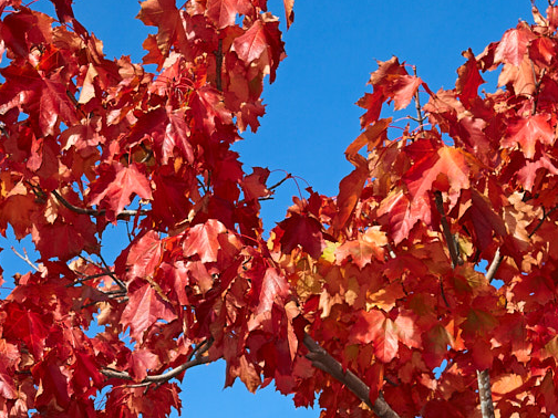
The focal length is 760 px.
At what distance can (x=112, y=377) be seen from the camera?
4843 mm

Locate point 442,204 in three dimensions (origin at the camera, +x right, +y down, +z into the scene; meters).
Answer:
(0.82, -0.03, 3.80)

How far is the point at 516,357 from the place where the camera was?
4.33 meters

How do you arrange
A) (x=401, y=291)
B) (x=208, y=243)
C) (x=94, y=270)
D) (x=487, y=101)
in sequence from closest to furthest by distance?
1. (x=208, y=243)
2. (x=401, y=291)
3. (x=487, y=101)
4. (x=94, y=270)

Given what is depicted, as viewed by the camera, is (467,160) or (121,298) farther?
(121,298)

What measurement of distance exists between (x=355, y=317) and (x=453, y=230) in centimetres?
130

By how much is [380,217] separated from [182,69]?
1.38 metres

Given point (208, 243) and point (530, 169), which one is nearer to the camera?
point (208, 243)

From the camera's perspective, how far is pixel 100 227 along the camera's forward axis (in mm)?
4774

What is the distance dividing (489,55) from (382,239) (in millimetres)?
1829

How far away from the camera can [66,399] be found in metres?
4.31

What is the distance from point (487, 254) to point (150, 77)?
8.40ft

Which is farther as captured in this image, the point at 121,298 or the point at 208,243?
the point at 121,298

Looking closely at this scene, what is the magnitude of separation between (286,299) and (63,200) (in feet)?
5.38

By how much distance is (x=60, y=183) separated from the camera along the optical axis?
15.2 feet

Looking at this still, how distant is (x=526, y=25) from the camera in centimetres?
459

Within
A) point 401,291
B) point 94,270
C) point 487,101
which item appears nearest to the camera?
point 401,291

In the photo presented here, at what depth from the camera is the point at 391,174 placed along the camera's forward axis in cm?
392

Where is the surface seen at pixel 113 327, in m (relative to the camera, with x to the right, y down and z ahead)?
(-1.39, 1.00, 6.38)

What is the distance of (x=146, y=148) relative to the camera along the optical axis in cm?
421

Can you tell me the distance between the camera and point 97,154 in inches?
171

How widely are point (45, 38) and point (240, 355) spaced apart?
2021mm

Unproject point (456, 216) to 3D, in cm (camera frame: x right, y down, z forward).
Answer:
(90, 4, 380)
